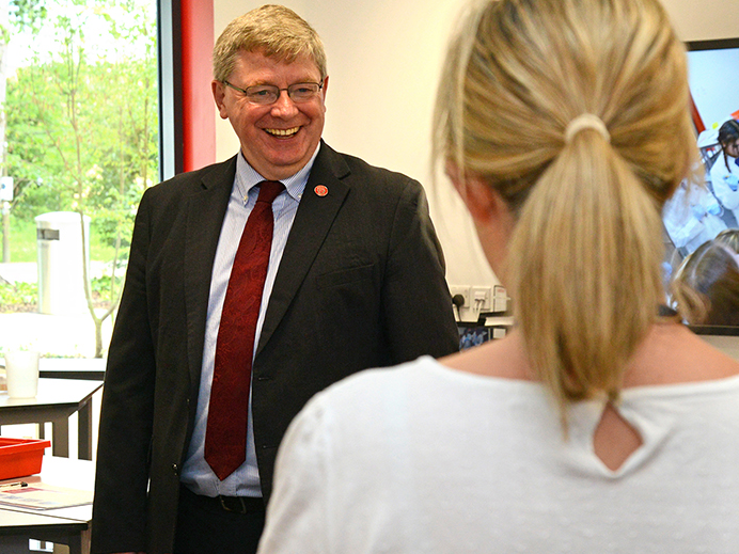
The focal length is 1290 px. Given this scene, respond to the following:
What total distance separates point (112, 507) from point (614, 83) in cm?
168

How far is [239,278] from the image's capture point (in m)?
2.31

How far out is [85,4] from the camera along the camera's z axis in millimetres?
6531

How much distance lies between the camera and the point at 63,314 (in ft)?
21.5

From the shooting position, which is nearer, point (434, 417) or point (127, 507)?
point (434, 417)

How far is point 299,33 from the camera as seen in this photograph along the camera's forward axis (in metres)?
2.38

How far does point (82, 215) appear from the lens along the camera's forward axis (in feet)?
21.6

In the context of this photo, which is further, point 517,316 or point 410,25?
point 410,25

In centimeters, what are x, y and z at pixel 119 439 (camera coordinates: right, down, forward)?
(-47, 30, 238)

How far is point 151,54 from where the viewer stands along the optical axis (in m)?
6.74

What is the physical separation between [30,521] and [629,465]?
236 cm

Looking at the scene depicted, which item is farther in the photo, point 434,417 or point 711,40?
point 711,40

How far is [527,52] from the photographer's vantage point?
2.99 feet

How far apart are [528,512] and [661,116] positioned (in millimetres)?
290

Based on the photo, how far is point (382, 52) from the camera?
255 inches

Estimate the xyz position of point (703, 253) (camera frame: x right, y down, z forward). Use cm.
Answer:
(141, -10, 553)

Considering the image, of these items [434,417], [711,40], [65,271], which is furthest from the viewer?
[65,271]

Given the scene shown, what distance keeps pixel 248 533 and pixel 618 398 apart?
146cm

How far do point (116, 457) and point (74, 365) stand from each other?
4.30 m

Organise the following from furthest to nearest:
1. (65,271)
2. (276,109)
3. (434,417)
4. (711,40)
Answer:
(65,271)
(711,40)
(276,109)
(434,417)

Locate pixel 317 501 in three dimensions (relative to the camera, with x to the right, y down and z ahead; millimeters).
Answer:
(-35, 150, 857)

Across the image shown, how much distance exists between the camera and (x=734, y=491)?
0.87 meters

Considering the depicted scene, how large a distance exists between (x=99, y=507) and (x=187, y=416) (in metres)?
0.28
